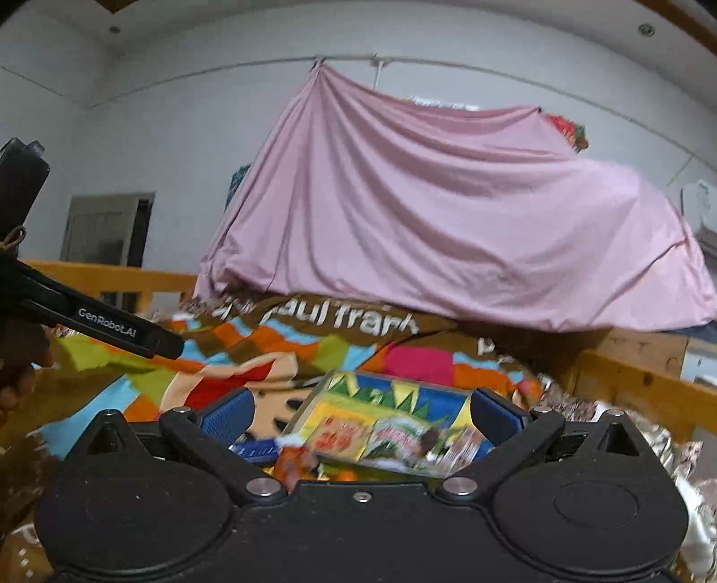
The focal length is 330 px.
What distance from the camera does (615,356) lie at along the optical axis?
1.844 ft

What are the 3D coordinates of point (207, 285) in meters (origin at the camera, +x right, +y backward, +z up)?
(-0.474, -0.943, 0.073)

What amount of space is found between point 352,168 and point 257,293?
504 mm

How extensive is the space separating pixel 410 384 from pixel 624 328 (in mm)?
491

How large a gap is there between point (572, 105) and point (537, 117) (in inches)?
9.25

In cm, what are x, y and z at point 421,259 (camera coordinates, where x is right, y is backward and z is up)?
(15.3, -86.3, 13.1)

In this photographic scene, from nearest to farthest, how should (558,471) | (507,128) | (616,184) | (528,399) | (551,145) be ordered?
(558,471) < (528,399) < (616,184) < (551,145) < (507,128)

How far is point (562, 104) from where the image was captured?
1037 mm

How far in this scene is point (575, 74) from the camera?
1013 millimetres

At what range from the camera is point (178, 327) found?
2.138 feet

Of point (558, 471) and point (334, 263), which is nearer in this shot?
point (558, 471)

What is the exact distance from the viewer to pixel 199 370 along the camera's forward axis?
1.644 ft

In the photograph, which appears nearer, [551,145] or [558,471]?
[558,471]

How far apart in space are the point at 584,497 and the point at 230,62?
1911 millimetres

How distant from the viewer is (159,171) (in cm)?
134.4

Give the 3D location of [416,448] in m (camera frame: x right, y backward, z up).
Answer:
(0.078, -0.453, -0.201)

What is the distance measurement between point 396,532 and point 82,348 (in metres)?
0.572

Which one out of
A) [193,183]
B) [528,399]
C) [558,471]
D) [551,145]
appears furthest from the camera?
[193,183]

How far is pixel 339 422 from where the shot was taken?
512mm

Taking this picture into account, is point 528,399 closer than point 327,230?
Yes

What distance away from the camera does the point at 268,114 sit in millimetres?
1231

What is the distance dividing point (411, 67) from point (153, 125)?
1360mm

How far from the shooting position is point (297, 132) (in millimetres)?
1110
